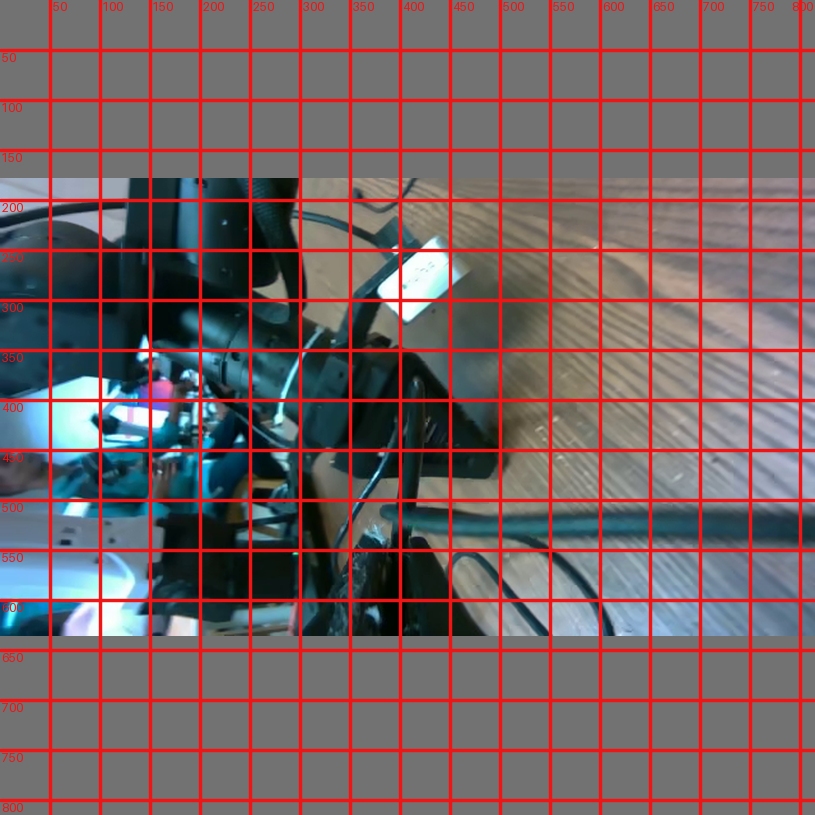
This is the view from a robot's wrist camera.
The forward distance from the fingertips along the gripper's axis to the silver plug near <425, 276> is 0.132 meters.
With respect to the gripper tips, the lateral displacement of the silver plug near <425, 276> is 0.009 meters right.
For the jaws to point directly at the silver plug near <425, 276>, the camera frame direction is up.
